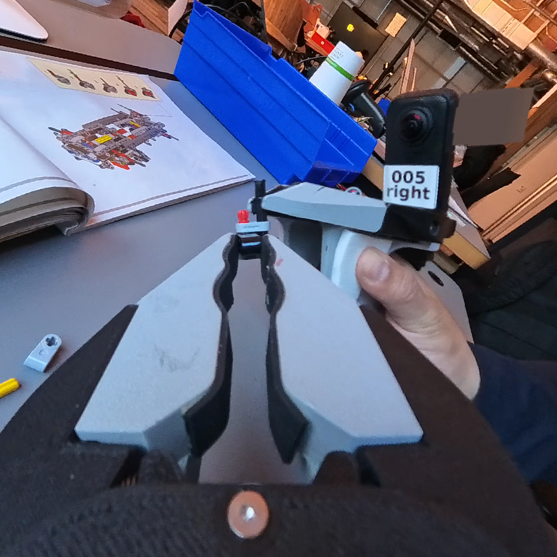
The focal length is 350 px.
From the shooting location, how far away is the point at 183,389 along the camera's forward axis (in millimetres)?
71

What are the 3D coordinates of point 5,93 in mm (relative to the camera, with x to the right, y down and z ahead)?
(-203, -137, 237)

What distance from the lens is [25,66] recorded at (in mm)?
277

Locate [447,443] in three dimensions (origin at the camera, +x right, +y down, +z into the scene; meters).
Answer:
(0.030, 0.030, 0.066)

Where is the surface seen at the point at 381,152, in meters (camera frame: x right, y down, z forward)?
(0.195, -0.249, 0.692)

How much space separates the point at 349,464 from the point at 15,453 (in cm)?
5.8

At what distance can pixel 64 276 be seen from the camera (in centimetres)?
17.7

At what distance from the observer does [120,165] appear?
0.872ft

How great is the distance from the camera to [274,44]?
2400mm

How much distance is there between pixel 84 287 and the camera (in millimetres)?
181

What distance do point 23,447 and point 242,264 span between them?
236mm

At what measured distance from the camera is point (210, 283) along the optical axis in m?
0.101

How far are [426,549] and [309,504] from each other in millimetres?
16

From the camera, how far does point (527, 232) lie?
52.61 inches

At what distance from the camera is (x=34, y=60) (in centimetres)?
29.2
